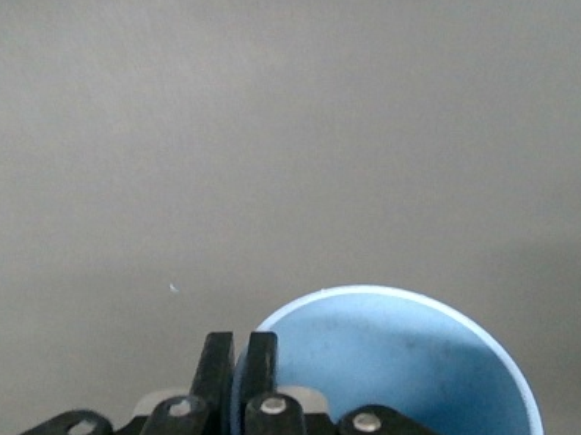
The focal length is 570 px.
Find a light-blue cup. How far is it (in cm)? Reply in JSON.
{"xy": [401, 383], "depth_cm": 18.1}
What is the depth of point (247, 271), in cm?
46.4
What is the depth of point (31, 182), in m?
0.50
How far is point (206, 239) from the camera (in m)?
0.47
